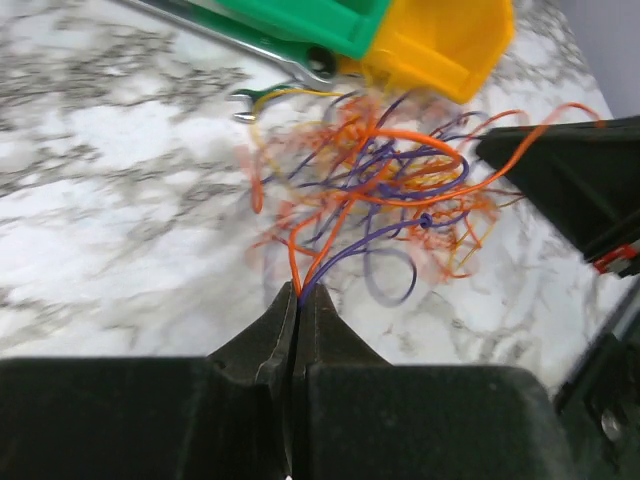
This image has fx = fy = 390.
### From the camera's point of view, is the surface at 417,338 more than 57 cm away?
no

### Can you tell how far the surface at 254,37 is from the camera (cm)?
28.5

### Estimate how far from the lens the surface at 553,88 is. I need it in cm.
51.5

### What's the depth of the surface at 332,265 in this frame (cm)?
28.7

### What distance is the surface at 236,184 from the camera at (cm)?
26.5

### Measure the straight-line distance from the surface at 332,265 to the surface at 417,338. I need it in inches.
3.7

